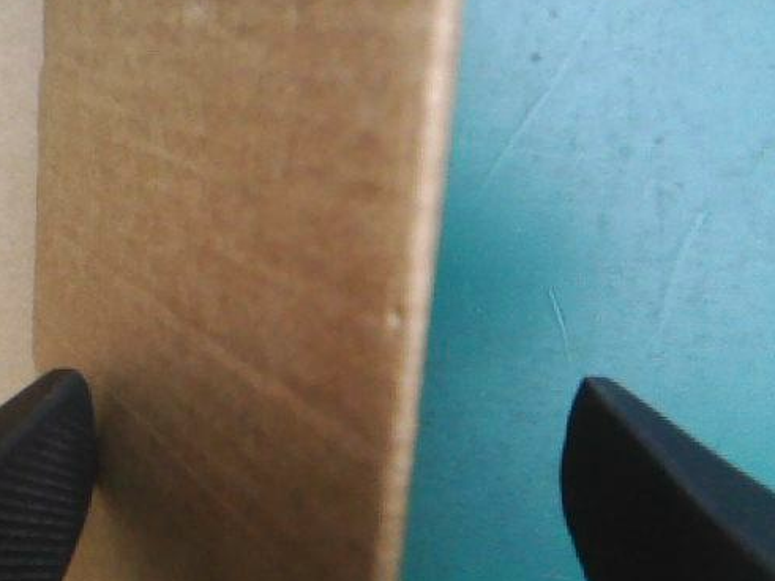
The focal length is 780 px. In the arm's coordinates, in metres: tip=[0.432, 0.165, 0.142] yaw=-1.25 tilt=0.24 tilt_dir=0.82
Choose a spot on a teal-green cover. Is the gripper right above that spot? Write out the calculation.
Teal-green cover: pixel (636, 229)
Where the gripper would land: (329, 428)
Offset right in the picture ≈ 0.061 m
Offset up in the picture ≈ 0.024 m
Picture right, in the arm's axes = (cos(yaw), sin(yaw)) = (cos(-1.25), sin(-1.25)) = (0.315, -0.949)
Picture up, in the arm's axes = (-sin(yaw), cos(yaw)) = (0.949, 0.315)
Move = offset right · picture right + offset up · picture up = 0.061 · (0.315, -0.949) + 0.024 · (0.949, 0.315) = (0.042, -0.050) m
New position = tip + move = (0.432, 0.165) + (0.042, -0.050) = (0.474, 0.115) m
Distance to move = √(0.042² + (-0.050)²) = 0.065 m
Lined up (within 0.02 m)? 0.065 ≥ 0.02, so no
